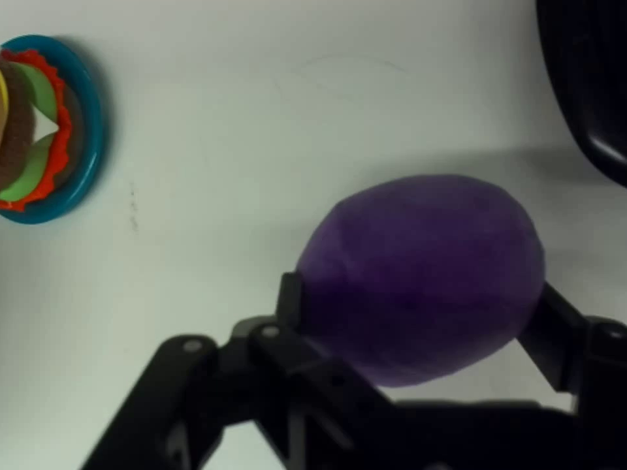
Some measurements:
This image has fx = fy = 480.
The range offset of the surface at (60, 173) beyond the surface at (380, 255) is 95 millimetres.
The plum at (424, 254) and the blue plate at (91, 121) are 186 millimetres apart.
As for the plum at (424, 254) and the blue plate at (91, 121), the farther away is the blue plate.
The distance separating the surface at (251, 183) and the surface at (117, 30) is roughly 113 millimetres.
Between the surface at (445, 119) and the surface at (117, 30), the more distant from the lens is the surface at (117, 30).
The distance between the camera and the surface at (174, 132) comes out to 238 millimetres.
